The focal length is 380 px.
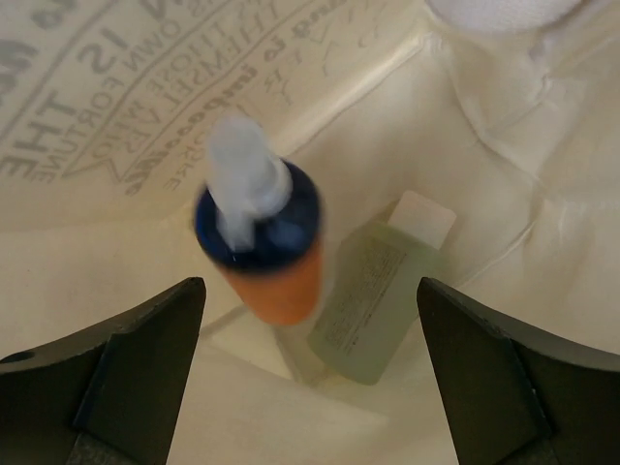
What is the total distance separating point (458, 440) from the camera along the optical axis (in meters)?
0.109

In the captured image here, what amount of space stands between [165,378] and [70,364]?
4.5cm

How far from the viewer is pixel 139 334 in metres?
0.095

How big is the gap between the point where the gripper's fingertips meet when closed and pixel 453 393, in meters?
0.063

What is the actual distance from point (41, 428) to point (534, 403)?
0.288ft

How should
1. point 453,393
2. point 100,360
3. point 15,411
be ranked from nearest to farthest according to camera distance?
point 15,411 < point 100,360 < point 453,393

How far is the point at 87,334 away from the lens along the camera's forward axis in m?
0.092

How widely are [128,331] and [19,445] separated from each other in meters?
0.032

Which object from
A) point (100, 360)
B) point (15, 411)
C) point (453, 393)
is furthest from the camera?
point (453, 393)

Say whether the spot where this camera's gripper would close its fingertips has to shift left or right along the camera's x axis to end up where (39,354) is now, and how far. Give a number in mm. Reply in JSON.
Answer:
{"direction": "left", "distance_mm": 56}

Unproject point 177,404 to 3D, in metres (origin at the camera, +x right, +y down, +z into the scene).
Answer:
(-0.044, 0.054, 0.122)

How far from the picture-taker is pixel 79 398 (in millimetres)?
72

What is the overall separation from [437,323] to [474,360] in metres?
0.029

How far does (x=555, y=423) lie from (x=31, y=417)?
0.087 metres

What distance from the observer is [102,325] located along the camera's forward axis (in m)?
0.094

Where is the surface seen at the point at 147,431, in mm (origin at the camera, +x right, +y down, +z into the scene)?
(-44, 52, 100)

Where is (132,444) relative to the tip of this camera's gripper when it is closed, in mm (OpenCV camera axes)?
(-43, 31, -57)

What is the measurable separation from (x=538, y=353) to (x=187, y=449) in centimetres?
21.5

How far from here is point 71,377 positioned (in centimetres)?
6.9

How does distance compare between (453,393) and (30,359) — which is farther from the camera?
(453,393)

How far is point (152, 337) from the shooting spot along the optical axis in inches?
4.06

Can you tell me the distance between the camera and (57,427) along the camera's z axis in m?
0.066

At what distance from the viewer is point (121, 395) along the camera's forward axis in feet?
0.286

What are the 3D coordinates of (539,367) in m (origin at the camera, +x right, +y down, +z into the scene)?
(0.042, 0.024, 0.070)

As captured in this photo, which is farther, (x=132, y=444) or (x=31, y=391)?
(x=132, y=444)
